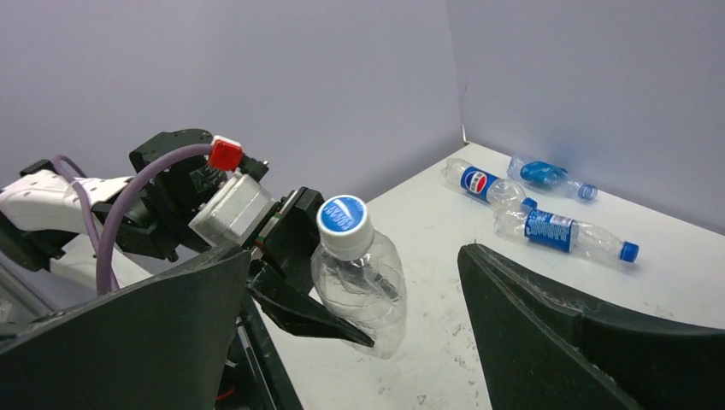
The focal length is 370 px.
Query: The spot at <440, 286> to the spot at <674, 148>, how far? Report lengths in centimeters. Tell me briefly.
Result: The distance separating the spot at <440, 286> and the spot at <674, 148> is roughly 44.9 cm.
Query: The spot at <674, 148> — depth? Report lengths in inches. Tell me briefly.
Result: The estimated depth of the spot at <674, 148> from the camera is 23.8 in.
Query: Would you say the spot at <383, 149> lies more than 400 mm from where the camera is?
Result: yep
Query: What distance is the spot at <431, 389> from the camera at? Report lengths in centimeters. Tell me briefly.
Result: The distance from the camera to the spot at <431, 389> is 52.1 cm.
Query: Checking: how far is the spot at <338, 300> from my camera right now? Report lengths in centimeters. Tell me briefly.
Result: The estimated depth of the spot at <338, 300> from the camera is 25.3 cm.
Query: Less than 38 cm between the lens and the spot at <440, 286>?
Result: nope
